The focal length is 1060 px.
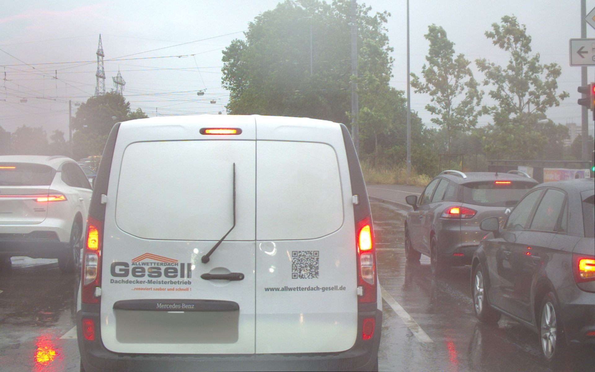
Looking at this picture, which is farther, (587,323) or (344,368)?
(587,323)

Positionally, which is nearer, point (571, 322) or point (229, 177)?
point (229, 177)

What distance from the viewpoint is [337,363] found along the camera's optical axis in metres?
5.77

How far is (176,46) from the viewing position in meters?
5.74

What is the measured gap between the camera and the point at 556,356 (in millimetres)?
7713

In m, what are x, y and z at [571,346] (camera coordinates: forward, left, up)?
(7.41, -1.93, -1.13)

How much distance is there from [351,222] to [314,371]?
0.83 metres

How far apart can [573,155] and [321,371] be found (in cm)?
1865

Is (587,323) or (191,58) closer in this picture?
(191,58)

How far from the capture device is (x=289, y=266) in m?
5.77

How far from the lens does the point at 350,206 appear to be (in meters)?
5.86

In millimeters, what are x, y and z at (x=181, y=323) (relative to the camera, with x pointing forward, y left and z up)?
(5723, 615, -754)

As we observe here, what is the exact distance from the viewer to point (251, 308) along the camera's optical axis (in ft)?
18.8

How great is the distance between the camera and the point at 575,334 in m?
7.39

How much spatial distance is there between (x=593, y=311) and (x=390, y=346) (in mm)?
1975

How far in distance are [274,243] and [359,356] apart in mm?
767

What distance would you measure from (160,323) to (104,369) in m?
0.39

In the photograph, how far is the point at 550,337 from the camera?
7604 millimetres

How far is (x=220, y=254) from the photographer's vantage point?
5759 mm

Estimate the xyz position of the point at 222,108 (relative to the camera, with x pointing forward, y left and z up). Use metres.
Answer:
(5.76, 0.40, 0.40)

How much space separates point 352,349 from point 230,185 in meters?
1.12
